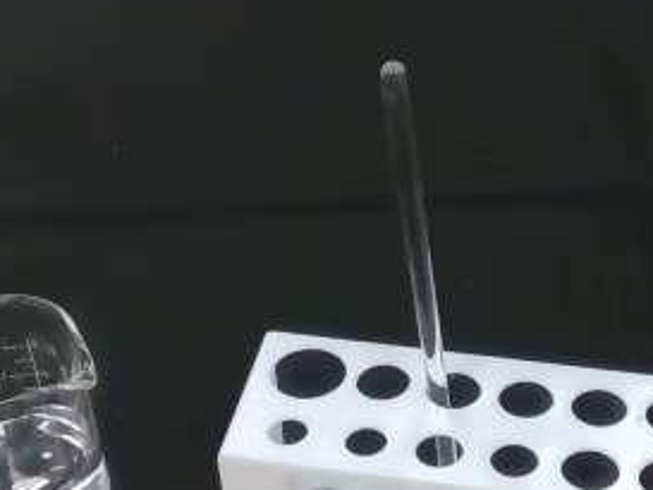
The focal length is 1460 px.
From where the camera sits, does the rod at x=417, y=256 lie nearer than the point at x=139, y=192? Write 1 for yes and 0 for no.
1
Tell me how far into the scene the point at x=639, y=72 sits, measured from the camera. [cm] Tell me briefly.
88.8cm from the camera.
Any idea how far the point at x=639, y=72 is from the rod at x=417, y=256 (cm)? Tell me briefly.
Approximately 42.4cm.
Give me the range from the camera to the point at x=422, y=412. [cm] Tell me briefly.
Estimated at 56.1cm.
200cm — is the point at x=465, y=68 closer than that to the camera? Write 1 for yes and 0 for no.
1
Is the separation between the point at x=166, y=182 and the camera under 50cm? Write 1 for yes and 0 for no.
0
